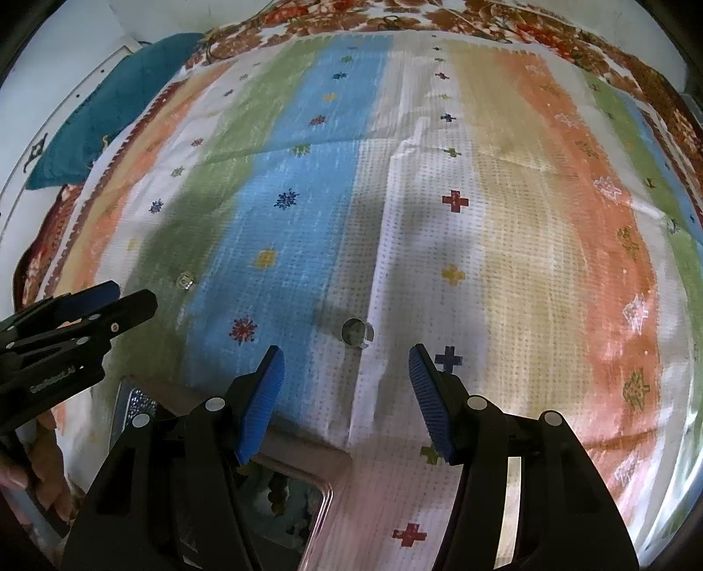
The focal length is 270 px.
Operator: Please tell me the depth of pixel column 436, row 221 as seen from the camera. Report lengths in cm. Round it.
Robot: It's roughly 19 cm from the lens.
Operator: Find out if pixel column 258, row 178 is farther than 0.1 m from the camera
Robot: Yep
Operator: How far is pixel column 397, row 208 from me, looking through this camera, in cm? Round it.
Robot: Approximately 20 cm.
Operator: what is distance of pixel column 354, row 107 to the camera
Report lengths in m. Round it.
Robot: 0.26 m from the camera.
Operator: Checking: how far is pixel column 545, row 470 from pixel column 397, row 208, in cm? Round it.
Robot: Around 19 cm.
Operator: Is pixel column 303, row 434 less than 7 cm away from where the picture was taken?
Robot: Nope
